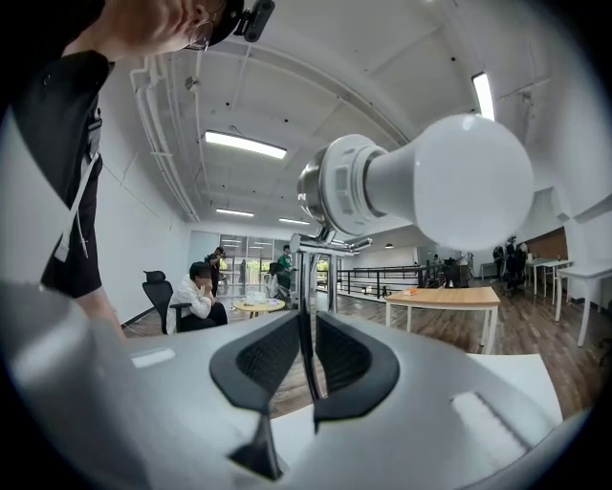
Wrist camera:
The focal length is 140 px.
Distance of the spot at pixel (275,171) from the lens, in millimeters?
3639
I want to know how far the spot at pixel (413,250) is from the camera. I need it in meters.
4.205
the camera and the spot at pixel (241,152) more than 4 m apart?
No.
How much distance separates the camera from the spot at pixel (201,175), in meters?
3.284
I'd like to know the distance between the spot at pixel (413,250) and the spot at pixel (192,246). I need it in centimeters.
753.7
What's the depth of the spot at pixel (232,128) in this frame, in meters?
2.143
